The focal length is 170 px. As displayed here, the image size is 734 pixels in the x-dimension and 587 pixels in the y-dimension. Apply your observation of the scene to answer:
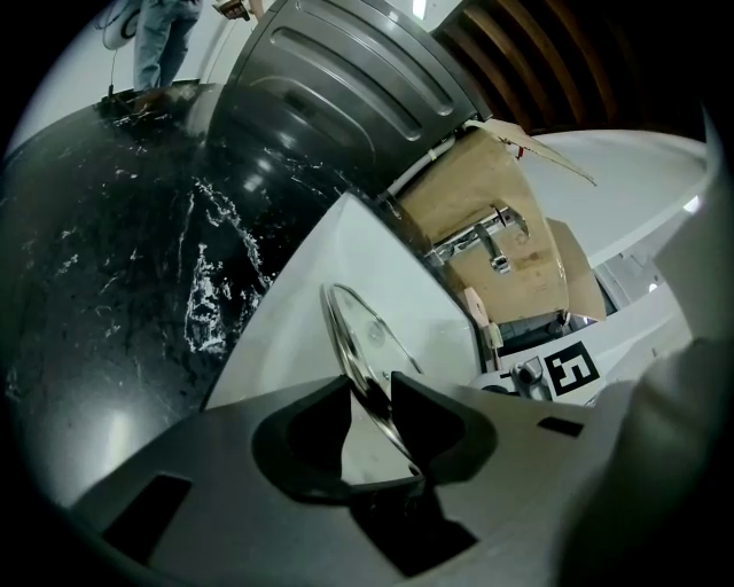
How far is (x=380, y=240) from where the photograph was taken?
29.5cm

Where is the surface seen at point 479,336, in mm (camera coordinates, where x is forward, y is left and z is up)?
(403, -295, -117)

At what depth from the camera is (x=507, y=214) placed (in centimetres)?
24.9

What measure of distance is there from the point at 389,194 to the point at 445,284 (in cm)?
21.7

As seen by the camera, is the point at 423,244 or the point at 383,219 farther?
the point at 423,244

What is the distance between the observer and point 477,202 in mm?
292

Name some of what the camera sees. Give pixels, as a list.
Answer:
- glass pot lid [353, 331]

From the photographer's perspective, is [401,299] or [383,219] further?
[401,299]

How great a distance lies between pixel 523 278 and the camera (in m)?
0.365

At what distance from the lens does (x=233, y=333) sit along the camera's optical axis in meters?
0.066

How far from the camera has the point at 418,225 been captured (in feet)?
1.197

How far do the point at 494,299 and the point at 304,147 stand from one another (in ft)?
1.910

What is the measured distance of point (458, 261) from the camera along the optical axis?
411 millimetres

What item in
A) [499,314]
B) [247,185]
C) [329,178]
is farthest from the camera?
[499,314]

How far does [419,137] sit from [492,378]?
1.639 ft

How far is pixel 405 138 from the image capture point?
12.72 inches

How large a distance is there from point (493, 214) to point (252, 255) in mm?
365

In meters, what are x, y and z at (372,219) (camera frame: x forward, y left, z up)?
(0.272, -0.007, 0.120)
